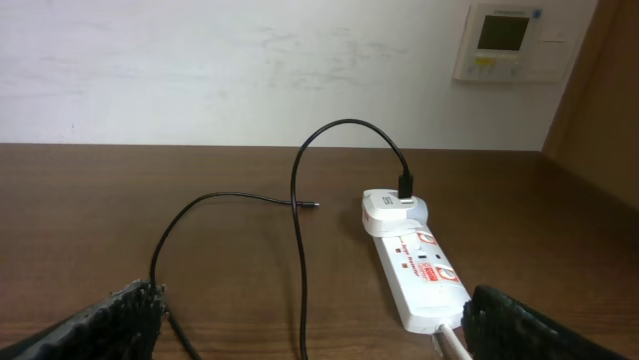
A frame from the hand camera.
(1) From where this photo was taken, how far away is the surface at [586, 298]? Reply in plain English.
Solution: The camera sees the surface at [586, 298] at a depth of 33.4 cm.
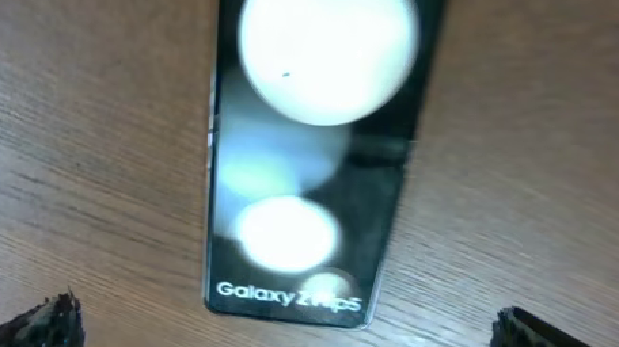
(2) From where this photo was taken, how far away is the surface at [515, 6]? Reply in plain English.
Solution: The camera sees the surface at [515, 6] at a depth of 15.5 cm.
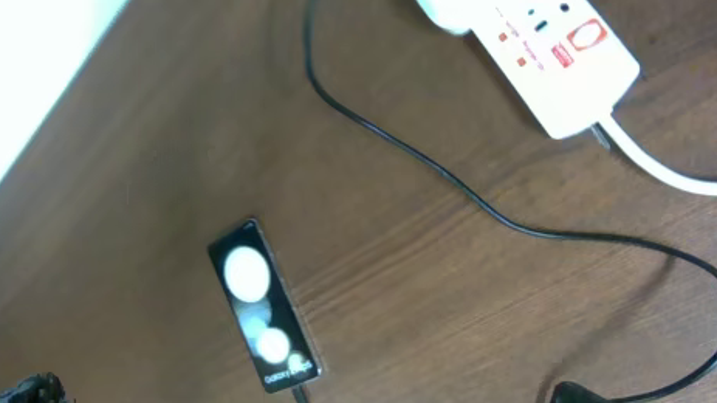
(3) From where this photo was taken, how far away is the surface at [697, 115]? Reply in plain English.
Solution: The camera sees the surface at [697, 115] at a depth of 34.5 cm.
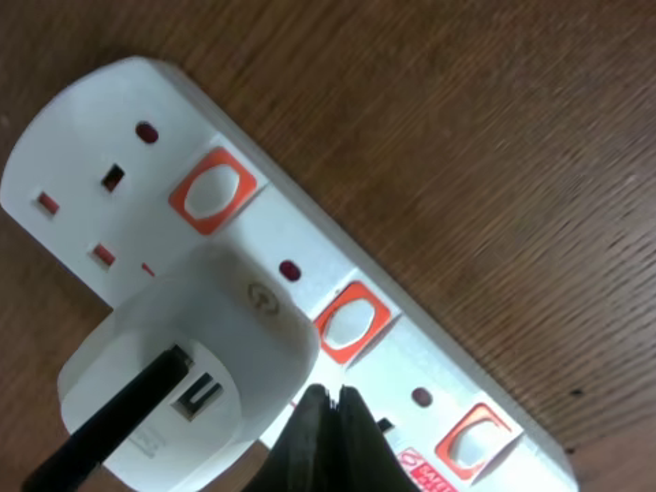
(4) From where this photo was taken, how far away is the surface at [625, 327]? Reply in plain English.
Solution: The camera sees the surface at [625, 327] at a depth of 14.4 cm.
